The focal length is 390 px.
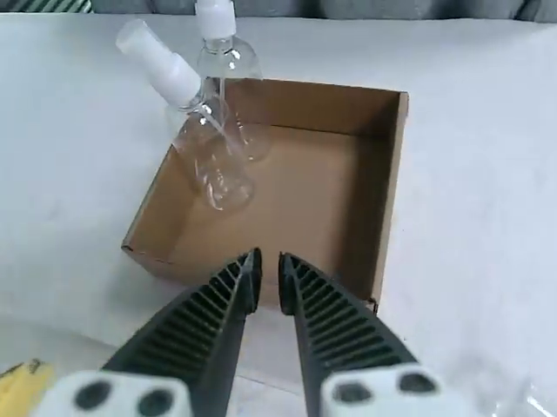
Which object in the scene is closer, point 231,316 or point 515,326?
point 231,316

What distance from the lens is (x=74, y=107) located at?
0.40 meters

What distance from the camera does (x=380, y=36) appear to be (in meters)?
0.41

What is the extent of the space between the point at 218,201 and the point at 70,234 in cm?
12.6

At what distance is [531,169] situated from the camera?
1.036 feet

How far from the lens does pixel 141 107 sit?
1.281ft

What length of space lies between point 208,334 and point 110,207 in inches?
10.76

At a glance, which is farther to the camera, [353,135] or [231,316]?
[353,135]

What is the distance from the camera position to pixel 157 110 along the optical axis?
1.273ft

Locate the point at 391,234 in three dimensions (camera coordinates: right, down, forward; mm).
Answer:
(78, 20, 291)

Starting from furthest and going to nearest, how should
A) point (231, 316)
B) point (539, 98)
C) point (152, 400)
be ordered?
point (539, 98) → point (231, 316) → point (152, 400)

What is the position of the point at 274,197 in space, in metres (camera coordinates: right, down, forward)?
(-0.010, -0.009, 0.313)

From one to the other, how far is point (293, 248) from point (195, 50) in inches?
10.67

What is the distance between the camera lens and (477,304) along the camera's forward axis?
0.858 ft

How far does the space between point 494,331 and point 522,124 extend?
189 millimetres

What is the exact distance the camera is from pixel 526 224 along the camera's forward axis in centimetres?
29.1

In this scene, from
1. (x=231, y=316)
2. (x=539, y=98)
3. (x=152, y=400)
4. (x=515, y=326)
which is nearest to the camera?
(x=152, y=400)

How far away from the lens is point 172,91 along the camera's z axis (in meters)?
0.23

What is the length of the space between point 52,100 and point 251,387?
0.35m

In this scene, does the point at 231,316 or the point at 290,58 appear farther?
the point at 290,58

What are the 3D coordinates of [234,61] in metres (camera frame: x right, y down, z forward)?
(-0.036, -0.103, 0.274)

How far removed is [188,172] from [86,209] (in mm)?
105

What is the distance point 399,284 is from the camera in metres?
0.27
